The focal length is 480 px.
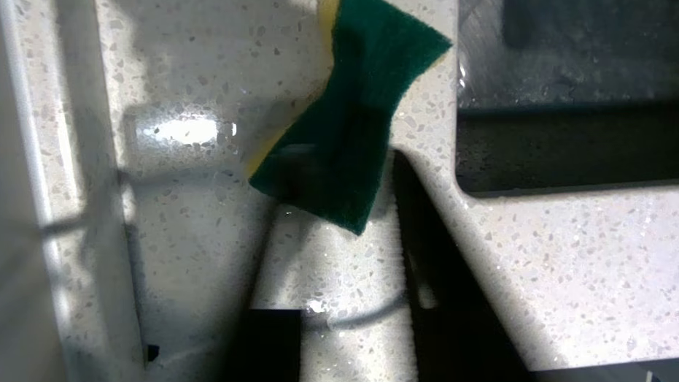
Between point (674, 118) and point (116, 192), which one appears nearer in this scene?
point (116, 192)

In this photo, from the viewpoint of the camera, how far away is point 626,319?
265 mm

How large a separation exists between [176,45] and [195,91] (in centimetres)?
2.1

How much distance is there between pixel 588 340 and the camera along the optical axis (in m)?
0.266

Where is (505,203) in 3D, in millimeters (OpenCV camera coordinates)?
(82, 6, 240)

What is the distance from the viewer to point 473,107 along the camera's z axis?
1.437 ft

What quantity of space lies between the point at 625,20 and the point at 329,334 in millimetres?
409

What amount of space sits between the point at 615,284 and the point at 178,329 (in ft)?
0.748

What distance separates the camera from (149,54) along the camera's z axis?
7.78 inches

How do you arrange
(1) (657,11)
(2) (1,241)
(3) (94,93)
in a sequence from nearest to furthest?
(2) (1,241)
(3) (94,93)
(1) (657,11)

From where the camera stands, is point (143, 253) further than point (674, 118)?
No

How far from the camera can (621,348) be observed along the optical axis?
0.270 meters

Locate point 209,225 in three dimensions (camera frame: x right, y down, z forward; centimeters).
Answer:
(-6.2, 1.6, 22.0)

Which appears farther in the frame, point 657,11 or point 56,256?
point 657,11

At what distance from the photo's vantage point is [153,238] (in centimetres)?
21.7

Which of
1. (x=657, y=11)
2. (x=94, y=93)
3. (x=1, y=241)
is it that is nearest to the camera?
(x=1, y=241)

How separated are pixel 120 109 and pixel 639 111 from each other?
1.504ft

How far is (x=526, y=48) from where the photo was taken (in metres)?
0.437

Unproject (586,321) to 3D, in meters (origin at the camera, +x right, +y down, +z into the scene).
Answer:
(0.131, 0.070, 0.262)

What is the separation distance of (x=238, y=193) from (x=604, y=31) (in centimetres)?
39.8

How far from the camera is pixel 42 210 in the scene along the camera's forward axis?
0.538ft

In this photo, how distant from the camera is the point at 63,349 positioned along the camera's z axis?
0.581 ft

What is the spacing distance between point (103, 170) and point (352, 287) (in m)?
0.129
